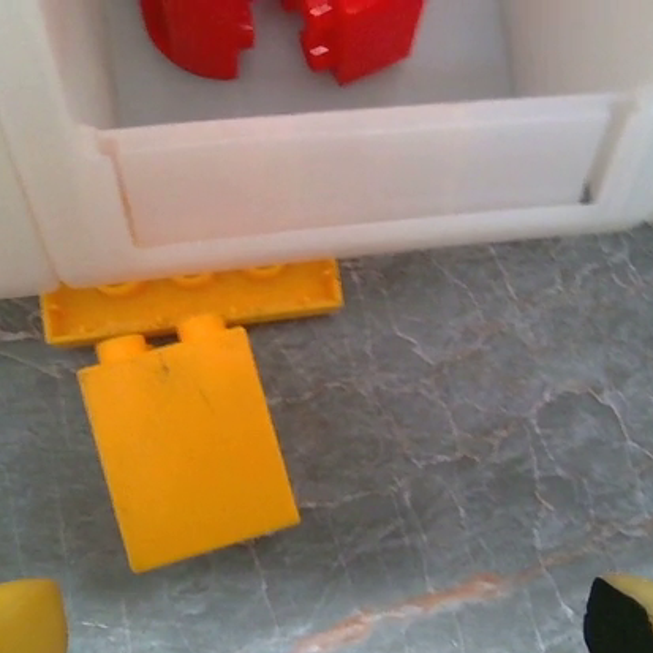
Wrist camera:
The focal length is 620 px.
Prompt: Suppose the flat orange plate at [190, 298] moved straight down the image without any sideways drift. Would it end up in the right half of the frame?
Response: No.

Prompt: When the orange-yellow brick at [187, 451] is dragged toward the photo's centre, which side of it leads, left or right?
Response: Right.

